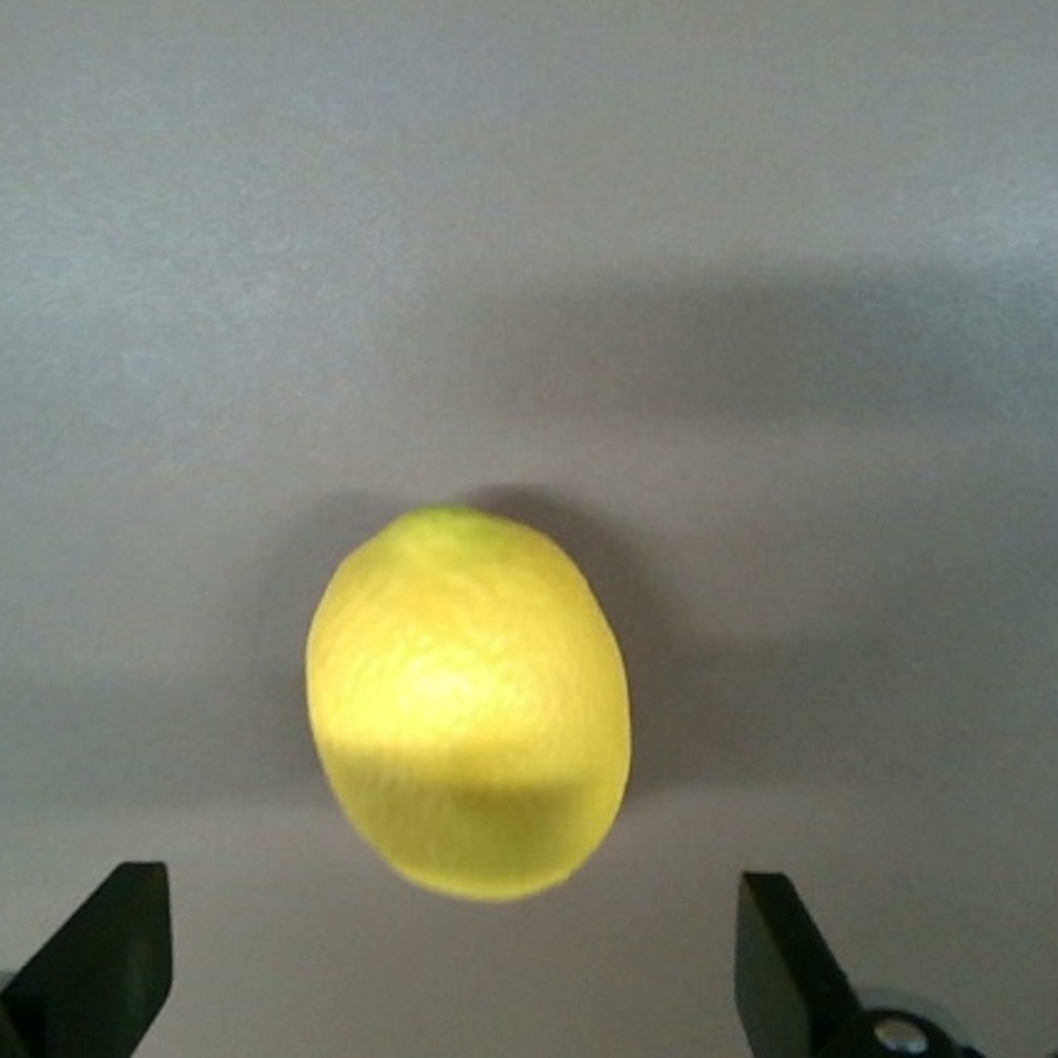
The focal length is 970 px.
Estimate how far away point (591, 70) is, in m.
0.199
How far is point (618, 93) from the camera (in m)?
0.200
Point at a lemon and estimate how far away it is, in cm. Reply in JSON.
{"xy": [466, 665], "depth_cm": 16.9}
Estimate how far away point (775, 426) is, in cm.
21.5
